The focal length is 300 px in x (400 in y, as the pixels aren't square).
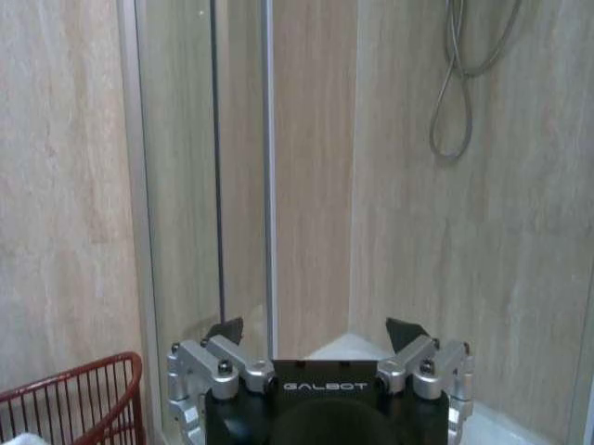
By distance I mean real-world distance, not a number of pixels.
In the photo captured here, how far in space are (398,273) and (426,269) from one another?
0.372 feet

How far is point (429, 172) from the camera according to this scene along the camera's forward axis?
1.056 meters

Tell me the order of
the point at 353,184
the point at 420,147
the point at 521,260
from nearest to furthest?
the point at 521,260 → the point at 420,147 → the point at 353,184

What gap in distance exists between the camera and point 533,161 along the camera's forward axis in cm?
83.5

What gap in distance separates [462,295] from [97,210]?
107.7cm

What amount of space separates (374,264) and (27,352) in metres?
1.086

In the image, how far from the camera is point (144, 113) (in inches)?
28.03

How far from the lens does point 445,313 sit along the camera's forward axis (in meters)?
1.050

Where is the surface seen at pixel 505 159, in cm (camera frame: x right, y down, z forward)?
(61.4, -14.5, 88.4)

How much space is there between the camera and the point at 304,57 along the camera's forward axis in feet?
3.517

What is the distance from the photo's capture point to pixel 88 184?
2.239ft

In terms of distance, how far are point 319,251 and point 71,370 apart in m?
0.825

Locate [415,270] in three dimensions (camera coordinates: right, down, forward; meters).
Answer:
(0.440, 0.124, 1.121)

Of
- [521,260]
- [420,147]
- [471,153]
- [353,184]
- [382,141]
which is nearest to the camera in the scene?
[521,260]

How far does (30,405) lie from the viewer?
2.117ft

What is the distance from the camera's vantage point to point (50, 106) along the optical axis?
2.059 ft

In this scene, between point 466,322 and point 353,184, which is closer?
point 466,322

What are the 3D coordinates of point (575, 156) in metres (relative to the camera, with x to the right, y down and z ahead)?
(0.713, -0.132, 0.768)

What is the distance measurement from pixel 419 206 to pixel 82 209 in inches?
39.90

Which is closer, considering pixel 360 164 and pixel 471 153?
pixel 471 153

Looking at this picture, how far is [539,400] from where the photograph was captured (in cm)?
86.3

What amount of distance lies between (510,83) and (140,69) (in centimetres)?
98.8

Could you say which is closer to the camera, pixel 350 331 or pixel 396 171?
pixel 396 171
